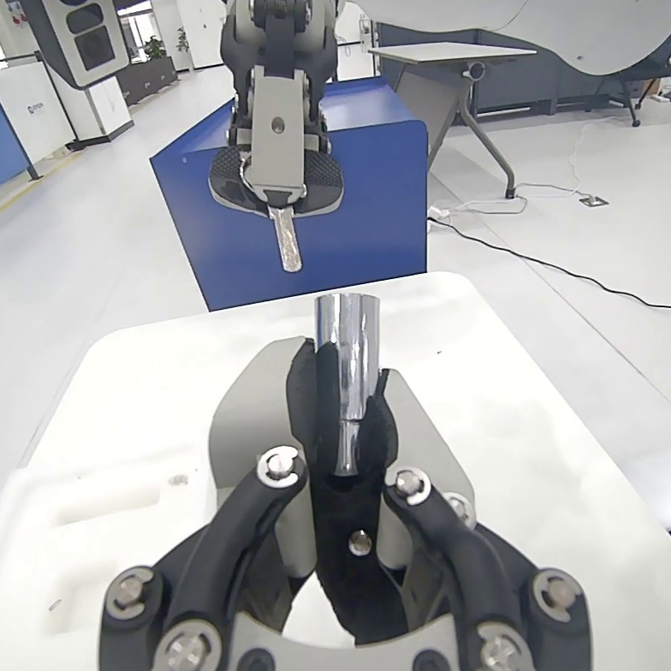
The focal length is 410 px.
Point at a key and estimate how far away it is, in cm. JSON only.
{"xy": [289, 242], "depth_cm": 17.4}
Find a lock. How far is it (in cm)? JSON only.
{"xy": [347, 333], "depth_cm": 12.1}
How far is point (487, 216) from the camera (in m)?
2.280
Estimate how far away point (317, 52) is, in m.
0.168
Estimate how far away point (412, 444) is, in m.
0.101
